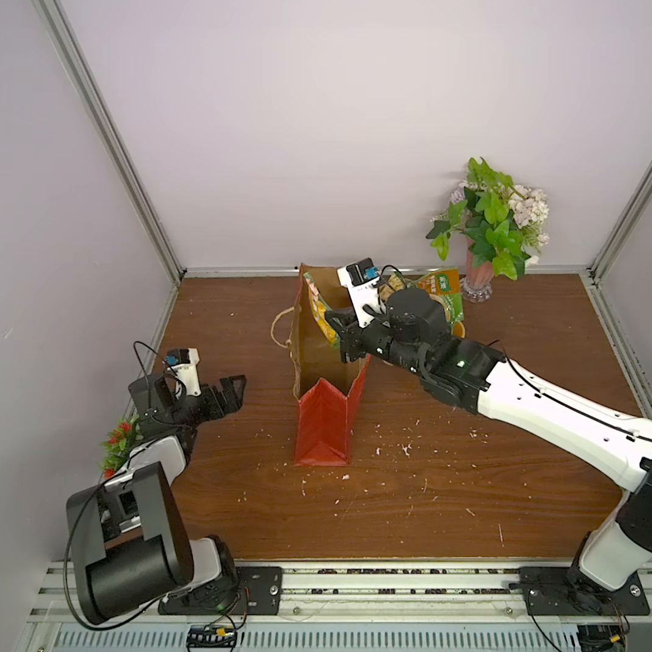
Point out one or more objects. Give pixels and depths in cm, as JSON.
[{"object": "green plant in pink vase", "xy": [500, 219], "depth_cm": 90.3}]
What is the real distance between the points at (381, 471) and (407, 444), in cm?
7.7
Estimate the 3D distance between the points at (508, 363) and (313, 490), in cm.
50.9
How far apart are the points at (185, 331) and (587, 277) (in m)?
1.106
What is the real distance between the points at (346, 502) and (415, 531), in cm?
13.8
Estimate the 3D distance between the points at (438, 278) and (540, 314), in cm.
30.2
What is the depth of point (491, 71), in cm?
105.6
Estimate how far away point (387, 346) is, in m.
0.618
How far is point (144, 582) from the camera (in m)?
0.426
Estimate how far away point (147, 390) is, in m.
0.696
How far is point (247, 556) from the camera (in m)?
0.803
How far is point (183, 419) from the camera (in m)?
0.764
